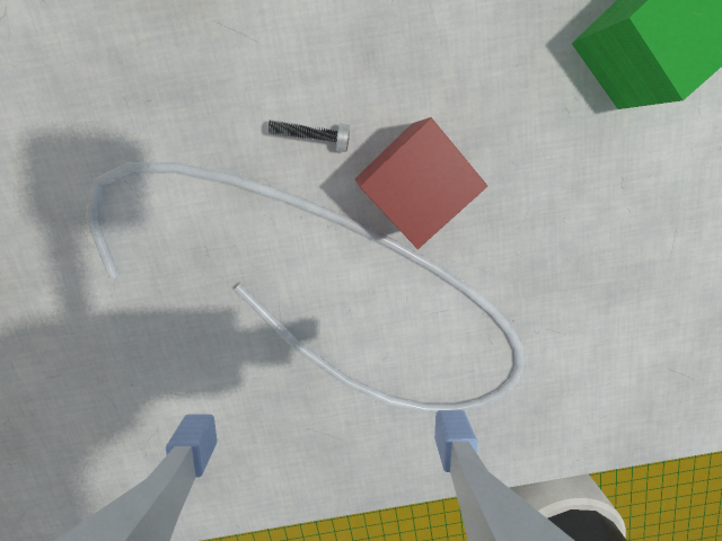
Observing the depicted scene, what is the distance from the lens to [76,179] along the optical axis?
23.9cm

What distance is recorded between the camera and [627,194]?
0.26m

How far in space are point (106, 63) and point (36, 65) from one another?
3.7 centimetres

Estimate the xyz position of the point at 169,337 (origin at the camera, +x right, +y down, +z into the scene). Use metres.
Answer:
(-0.125, 0.044, 0.270)

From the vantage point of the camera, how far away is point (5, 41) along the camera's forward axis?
8.55 inches

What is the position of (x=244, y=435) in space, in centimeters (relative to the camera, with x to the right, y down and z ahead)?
(-8.3, 11.8, 29.4)

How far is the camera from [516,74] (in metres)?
0.24

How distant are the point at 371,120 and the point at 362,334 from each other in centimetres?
13.5

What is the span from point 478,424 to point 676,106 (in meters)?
0.24

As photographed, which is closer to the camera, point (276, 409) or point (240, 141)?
point (240, 141)

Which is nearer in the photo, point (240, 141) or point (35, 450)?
point (240, 141)

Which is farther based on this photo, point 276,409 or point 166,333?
point 276,409

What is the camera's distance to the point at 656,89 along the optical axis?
0.678 ft

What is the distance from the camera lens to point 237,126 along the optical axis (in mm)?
235

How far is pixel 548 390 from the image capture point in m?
0.30

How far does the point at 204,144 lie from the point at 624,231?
266mm

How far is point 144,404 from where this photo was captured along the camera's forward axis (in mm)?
283
